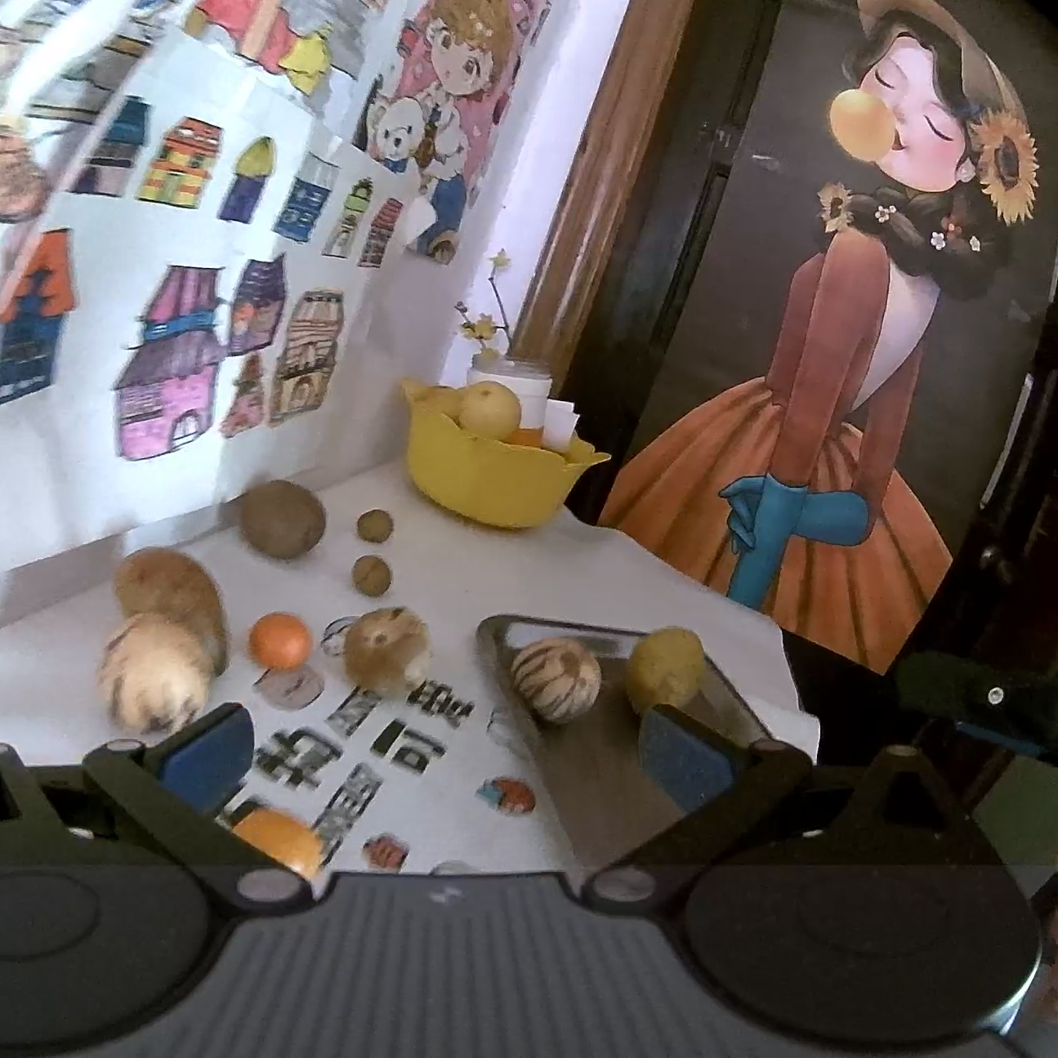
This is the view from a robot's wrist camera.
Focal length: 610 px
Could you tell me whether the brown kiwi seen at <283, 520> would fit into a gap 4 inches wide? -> yes
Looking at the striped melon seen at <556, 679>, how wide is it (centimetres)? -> 5.0 centimetres
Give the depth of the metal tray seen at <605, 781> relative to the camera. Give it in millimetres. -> 318 millimetres
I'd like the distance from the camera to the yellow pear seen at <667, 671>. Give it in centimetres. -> 36.9 centimetres
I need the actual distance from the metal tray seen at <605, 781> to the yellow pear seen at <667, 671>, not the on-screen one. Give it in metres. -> 0.091 metres
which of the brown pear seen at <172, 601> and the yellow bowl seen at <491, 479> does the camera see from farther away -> the yellow bowl
